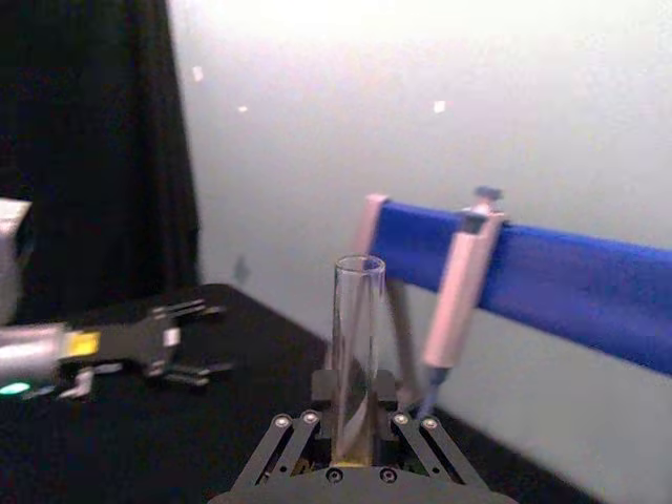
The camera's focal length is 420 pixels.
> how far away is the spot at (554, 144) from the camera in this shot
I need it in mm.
Close to 372 millimeters.
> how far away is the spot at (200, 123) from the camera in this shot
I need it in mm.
Close to 909 millimeters.
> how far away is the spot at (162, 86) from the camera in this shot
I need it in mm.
Close to 927 millimeters.
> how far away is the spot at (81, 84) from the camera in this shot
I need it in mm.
Close to 865 millimeters.
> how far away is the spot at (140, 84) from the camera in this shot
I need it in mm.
Close to 931 millimeters.
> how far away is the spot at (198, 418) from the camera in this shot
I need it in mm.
Close to 493 millimeters.
